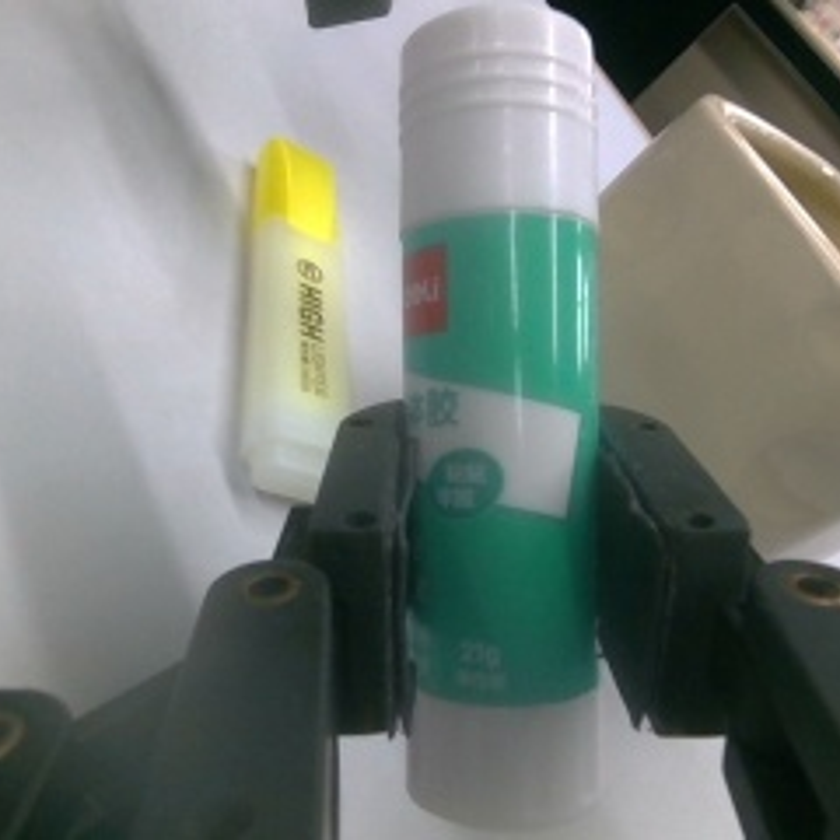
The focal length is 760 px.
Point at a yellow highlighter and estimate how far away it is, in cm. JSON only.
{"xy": [295, 400], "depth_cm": 16.9}
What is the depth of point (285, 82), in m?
0.278
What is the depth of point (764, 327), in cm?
12.6
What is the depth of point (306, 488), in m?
0.165
